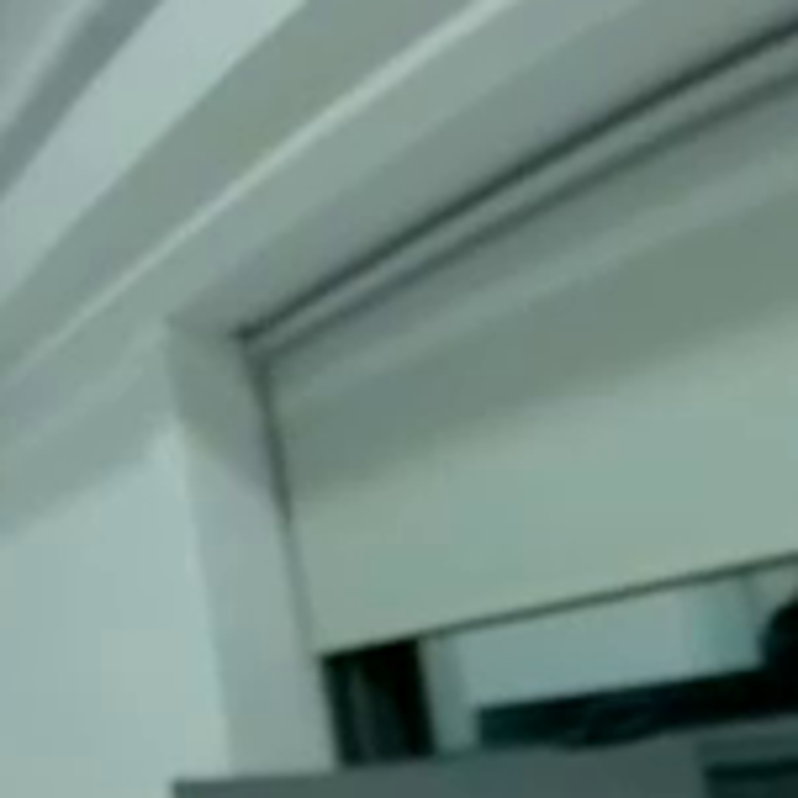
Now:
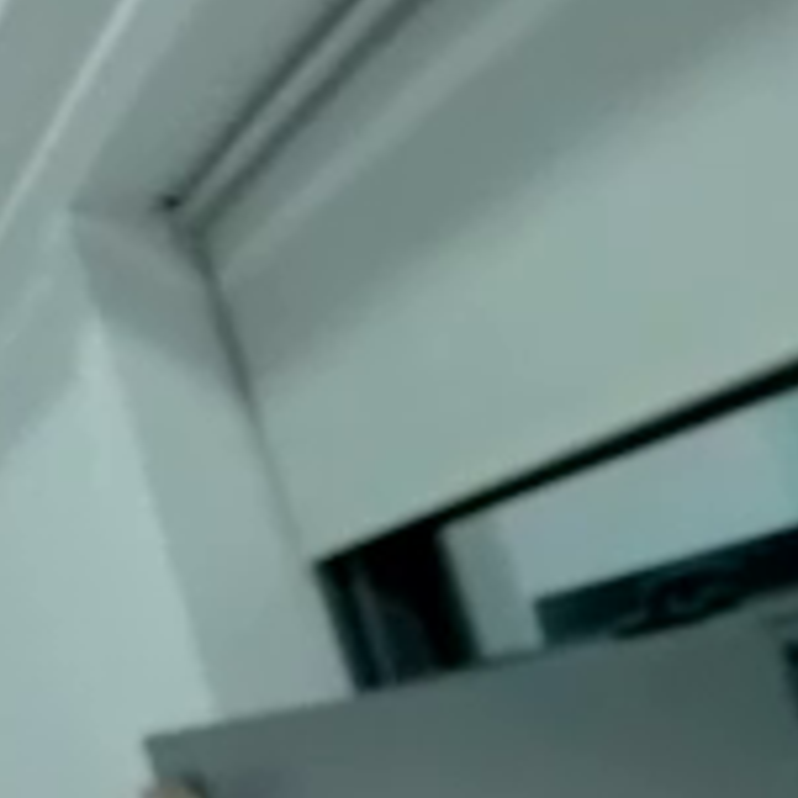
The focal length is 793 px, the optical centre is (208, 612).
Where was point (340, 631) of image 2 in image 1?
[332, 714]
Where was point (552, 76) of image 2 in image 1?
[588, 325]
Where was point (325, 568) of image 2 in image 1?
[328, 661]
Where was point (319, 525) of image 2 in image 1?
[331, 626]
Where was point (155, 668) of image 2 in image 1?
[187, 724]
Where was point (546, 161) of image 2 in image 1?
[572, 387]
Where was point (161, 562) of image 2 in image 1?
[200, 636]
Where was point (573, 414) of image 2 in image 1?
[558, 578]
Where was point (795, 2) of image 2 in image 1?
[776, 318]
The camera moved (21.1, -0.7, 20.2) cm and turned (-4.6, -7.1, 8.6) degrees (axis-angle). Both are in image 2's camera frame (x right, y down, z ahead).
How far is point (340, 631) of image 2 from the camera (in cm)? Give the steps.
In image 1: (332, 714)
Lens distortion: small
With the camera's turn undone = (332, 714) rotated by (4.6, 7.1, -8.6) degrees = (443, 624)
Parallax in x = 443 - 340 = 103 px
Pixels from centre = 443 - 208 = 235 px
Depth = (focal length × move right - pixels from centre × move ahead) / parallax = (793 × 21.1 - 235 × 20.2) / 103 = (16732.3 - 4747) / 103 = 11985.3 / 103 = 116.4 cm
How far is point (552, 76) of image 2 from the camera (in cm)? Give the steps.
In image 1: (588, 325)
Lens distortion: too large to triangulate
Depth ≈ 66.7 cm
